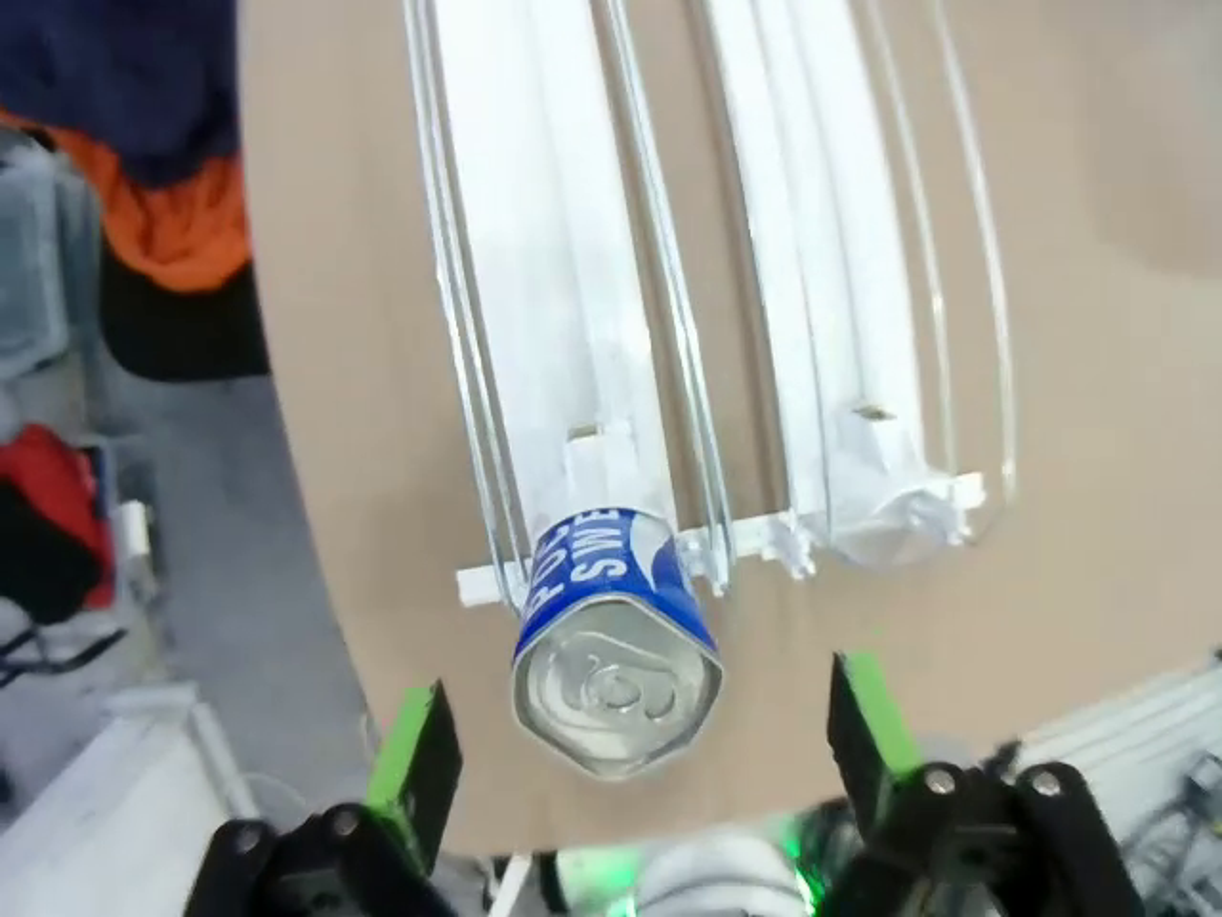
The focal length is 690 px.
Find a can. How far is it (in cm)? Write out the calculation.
Position in the image: (617, 667)
Endpoints: (518, 643), (715, 643)
Span in pixels = 715 - 518 = 197 px
True span ≈ 4.8 cm
Depth = focal length * true span / span in pixels = 690 * 4.8 / 197 = 16.8 cm
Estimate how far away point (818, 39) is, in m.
0.255
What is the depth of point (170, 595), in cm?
123.9
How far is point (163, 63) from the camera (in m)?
0.526
